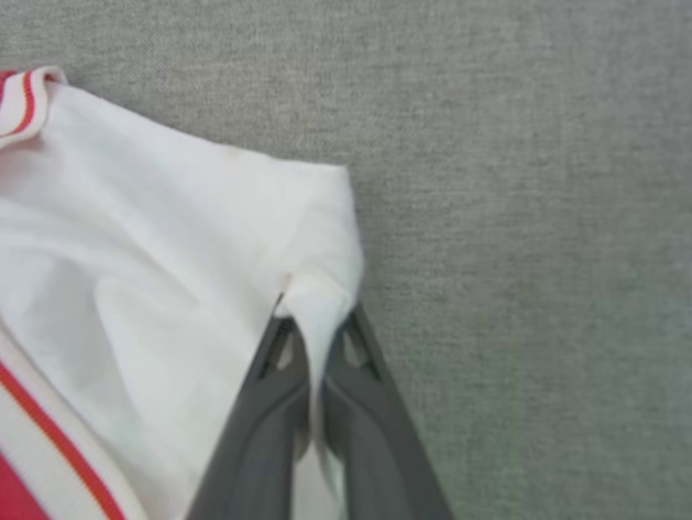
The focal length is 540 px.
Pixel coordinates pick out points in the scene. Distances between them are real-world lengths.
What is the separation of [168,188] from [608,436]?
118 mm

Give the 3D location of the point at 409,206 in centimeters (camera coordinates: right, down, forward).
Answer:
(1.6, -1.3, 13.4)

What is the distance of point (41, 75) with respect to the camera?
0.466ft

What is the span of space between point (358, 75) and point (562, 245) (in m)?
0.066

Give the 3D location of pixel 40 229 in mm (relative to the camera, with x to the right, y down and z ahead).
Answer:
(-73, -7, 124)

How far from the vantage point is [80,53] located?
15.4cm

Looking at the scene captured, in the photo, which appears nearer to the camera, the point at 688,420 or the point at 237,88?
the point at 688,420

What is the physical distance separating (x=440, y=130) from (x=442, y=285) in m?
0.039

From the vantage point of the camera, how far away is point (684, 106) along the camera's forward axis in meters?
0.131

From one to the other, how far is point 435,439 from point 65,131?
0.396 feet

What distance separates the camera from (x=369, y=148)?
0.138 metres

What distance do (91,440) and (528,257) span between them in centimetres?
10.9

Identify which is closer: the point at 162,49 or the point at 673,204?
the point at 673,204

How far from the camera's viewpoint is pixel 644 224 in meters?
0.128

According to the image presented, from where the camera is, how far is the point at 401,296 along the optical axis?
0.131 m

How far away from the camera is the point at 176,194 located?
0.130 m

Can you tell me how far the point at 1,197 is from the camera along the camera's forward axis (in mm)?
126

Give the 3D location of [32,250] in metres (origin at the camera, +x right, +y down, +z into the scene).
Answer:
(-0.074, -0.002, 0.121)

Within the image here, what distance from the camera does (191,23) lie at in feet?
0.495

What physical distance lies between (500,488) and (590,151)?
0.268ft
